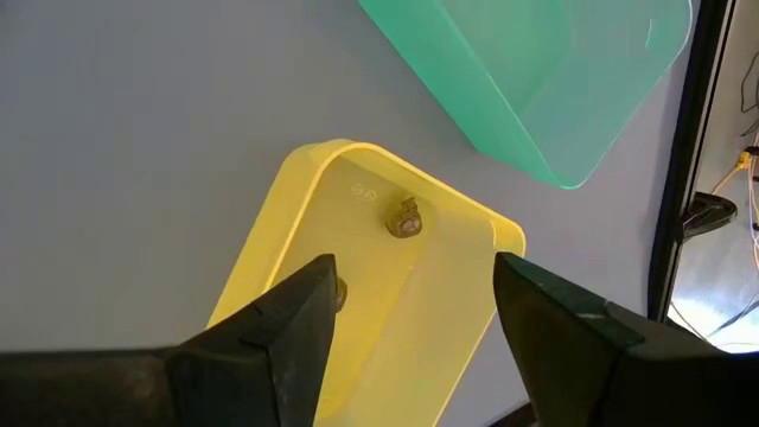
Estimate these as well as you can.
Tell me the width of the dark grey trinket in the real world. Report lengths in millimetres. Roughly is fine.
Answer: 19 millimeters
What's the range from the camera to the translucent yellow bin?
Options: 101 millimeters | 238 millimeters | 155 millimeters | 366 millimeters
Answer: 238 millimeters
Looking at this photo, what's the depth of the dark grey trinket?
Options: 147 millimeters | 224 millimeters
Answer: 224 millimeters
